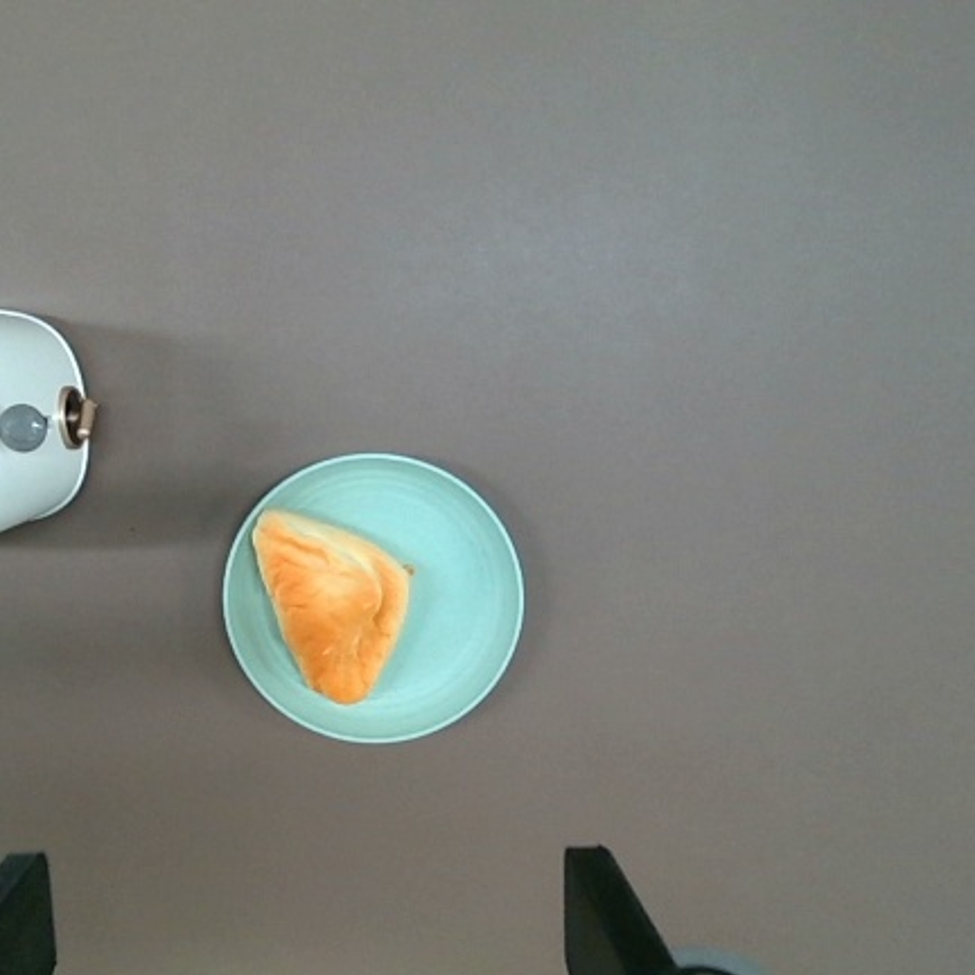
Q: how wide the green plate at (475, 590) is?
A: I'd estimate 202 millimetres.
Q: Tell me how far into the scene the green plate at (475, 590) sits, measured from the camera.
A: About 585 millimetres from the camera.
